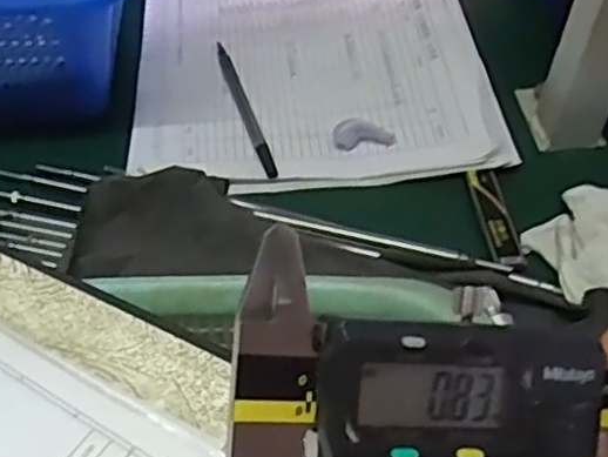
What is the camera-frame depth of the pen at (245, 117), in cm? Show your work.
Opposite edges: (217, 43), (274, 179)
True span across the line of sight ≈ 9.5 cm
Apparent span = √((274 − 217)² + (179 − 43)²) = 147 px
Focal length ≈ 760 px
Depth = focal length × true span / apparent span = 760 × 9.5 / 147 = 49.1 cm
